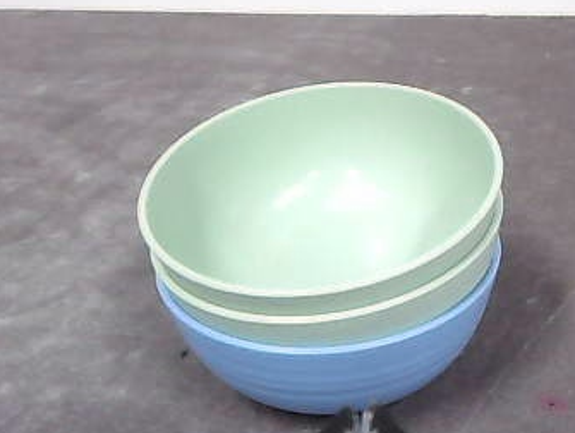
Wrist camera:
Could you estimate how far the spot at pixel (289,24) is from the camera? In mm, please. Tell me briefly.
Roughly 770 mm.
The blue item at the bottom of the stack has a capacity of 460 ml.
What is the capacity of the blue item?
460 ml
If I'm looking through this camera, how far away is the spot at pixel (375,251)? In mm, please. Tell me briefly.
Roughly 346 mm.
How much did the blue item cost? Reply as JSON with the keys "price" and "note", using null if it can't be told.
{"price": null, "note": "The price can't be told from the photo."}
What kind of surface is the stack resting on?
It is resting on a dark grey, mottled surface.
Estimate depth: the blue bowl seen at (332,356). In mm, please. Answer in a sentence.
I'd estimate 251 mm.
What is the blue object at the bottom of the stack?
It is a blue bowl.
